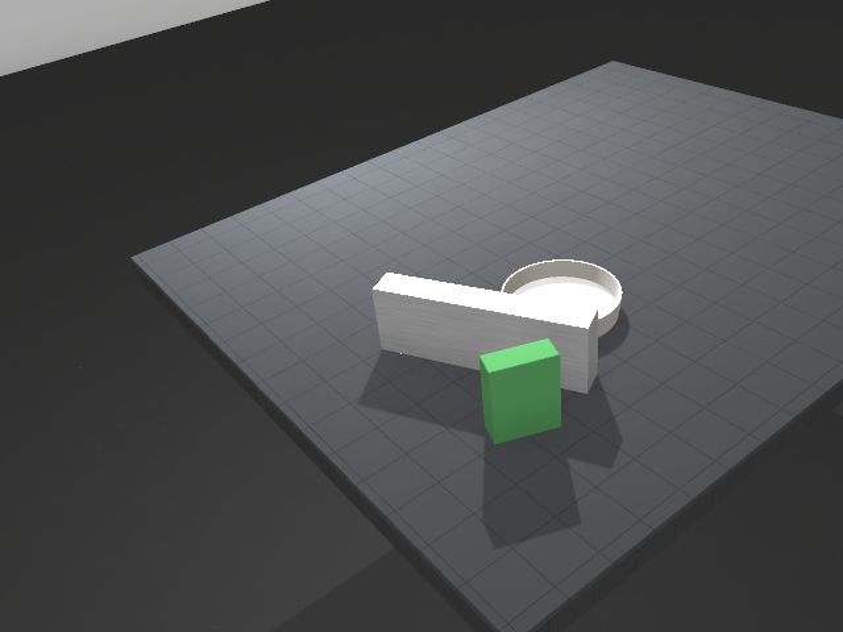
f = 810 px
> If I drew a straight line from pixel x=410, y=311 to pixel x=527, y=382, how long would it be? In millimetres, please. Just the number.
152
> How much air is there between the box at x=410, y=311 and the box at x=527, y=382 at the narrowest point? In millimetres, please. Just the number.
28
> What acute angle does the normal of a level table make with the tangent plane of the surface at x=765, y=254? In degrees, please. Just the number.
90
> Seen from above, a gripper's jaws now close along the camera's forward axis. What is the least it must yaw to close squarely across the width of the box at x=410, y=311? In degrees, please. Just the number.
26
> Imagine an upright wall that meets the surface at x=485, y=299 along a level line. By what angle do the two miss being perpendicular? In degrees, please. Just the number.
0
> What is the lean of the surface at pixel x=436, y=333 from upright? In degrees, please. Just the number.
0
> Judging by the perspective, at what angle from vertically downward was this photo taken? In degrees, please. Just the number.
55
